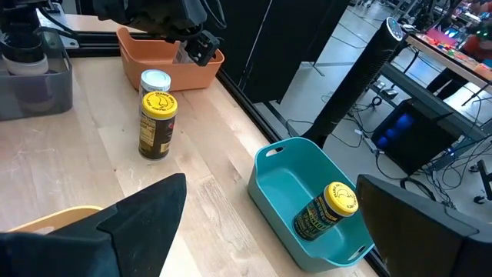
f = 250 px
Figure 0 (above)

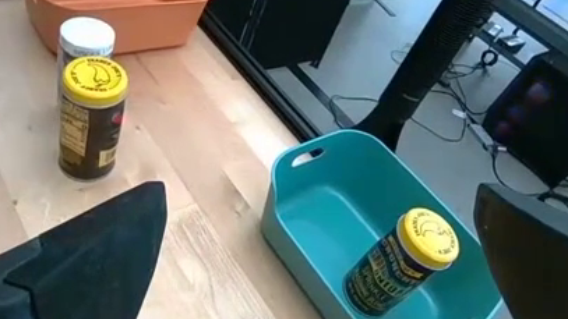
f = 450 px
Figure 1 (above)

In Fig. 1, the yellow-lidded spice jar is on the right.
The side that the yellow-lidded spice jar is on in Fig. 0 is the left.
